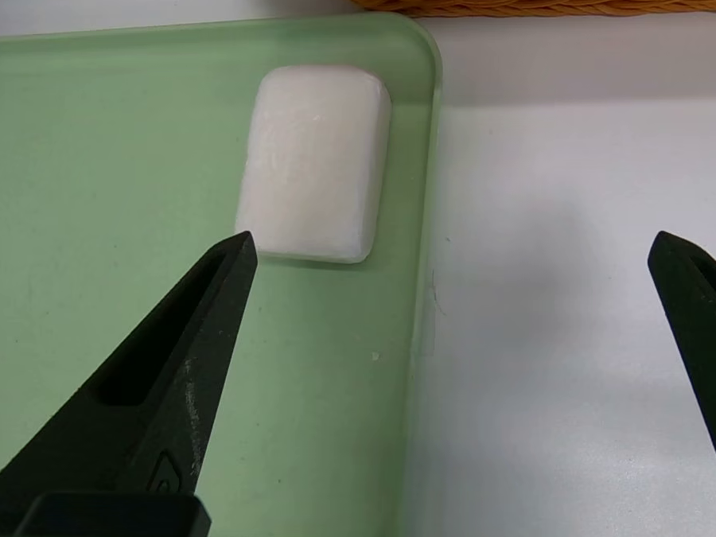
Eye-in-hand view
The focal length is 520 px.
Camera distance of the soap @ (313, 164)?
I'd estimate 0.223 meters.
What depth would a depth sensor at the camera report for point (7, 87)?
The depth is 0.338 meters.
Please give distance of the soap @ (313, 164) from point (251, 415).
Just about 0.118 meters.
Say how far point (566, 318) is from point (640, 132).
About 0.090 meters apart.
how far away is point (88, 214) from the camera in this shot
Roughly 0.296 meters.
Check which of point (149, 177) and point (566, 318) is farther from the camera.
Point (149, 177) is the more distant one.
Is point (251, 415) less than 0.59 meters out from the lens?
yes
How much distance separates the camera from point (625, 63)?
Depth: 0.228 meters.
